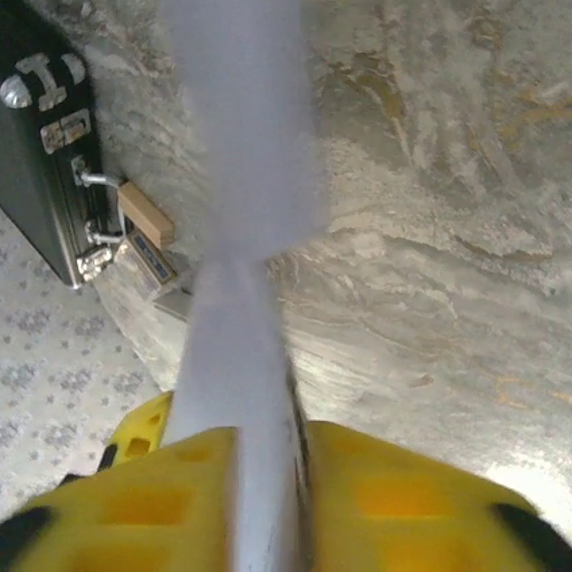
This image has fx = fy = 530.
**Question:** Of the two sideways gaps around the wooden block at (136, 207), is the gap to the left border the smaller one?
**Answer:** Yes.

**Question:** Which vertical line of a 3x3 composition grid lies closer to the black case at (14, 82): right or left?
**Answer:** Left.

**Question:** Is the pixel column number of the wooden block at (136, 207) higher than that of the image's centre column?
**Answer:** No.

